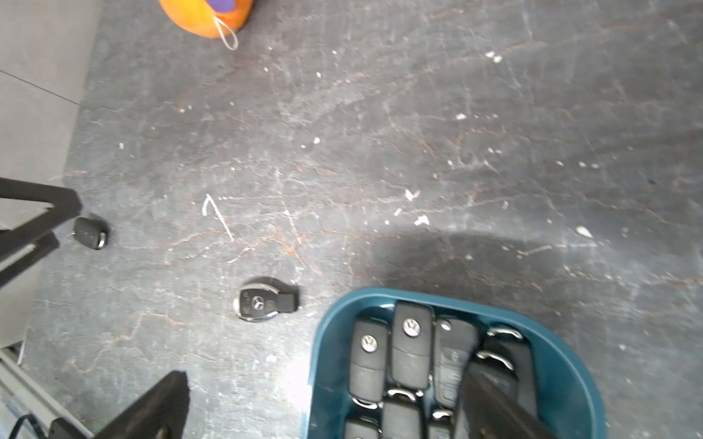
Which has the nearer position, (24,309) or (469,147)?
(469,147)

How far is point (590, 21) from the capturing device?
0.23 m

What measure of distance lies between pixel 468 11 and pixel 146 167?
42.6 centimetres

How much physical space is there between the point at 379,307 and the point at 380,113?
6.69 inches

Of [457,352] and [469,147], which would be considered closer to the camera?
[457,352]

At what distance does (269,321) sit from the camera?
11.41 inches

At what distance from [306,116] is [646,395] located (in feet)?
1.11

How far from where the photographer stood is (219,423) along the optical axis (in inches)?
11.60

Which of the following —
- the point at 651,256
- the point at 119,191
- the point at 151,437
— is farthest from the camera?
the point at 119,191

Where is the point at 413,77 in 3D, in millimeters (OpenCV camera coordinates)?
(57, -124, 271)

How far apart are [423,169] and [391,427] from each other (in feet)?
0.66

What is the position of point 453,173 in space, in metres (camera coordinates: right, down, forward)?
(0.087, -0.037, 0.251)

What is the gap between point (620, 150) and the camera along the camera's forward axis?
0.22 metres

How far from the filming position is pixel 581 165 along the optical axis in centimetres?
22.5

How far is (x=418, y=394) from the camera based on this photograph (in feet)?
0.75

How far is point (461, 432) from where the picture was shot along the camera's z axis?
196 mm

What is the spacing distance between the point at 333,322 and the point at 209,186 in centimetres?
23.4

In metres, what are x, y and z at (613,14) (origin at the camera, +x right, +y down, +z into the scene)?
(0.194, -0.142, 0.230)

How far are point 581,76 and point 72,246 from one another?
2.186 ft

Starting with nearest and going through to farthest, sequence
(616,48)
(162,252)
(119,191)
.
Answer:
(616,48) < (162,252) < (119,191)

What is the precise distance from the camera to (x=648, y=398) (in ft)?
0.65

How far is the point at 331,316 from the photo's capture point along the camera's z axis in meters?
0.20

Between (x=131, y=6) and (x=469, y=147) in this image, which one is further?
(x=131, y=6)
